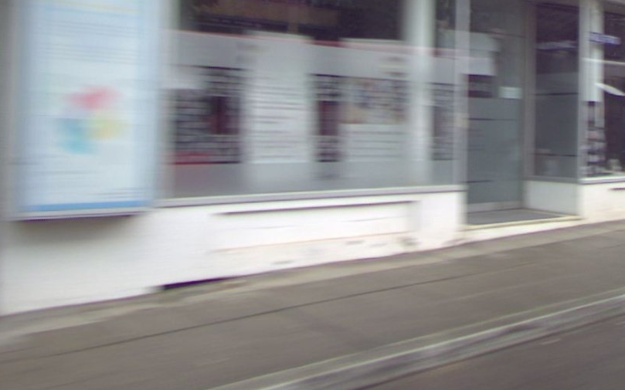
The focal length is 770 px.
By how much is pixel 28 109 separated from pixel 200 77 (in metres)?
1.69

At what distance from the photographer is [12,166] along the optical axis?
17.7ft

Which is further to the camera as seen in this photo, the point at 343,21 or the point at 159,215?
the point at 343,21

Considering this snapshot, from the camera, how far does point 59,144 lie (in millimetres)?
5304

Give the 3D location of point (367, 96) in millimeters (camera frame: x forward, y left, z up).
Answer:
(7709, -565, 955)

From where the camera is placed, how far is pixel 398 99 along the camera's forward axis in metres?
7.73

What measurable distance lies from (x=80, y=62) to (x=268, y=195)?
1784 mm

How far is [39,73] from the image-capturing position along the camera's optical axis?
16.9 ft

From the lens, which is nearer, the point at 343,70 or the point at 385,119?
the point at 343,70

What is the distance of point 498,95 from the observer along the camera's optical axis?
31.2ft

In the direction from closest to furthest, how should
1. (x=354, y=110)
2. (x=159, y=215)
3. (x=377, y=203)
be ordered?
(x=159, y=215), (x=377, y=203), (x=354, y=110)

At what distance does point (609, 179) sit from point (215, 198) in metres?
5.06

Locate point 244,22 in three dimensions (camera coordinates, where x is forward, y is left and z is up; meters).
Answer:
(6.49, 0.56, 1.40)

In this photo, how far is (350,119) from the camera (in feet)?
25.2

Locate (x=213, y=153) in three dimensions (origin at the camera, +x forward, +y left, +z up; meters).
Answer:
(6.20, 0.75, 0.32)

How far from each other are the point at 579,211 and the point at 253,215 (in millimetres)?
4205

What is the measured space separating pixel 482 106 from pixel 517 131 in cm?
74

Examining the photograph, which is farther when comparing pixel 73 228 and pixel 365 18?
pixel 365 18

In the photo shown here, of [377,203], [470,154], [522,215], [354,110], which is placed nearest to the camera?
[377,203]

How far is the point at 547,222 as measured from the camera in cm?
827

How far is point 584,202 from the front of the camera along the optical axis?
8.64 m

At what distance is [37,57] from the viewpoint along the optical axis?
5.17m

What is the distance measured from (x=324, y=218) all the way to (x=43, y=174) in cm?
239
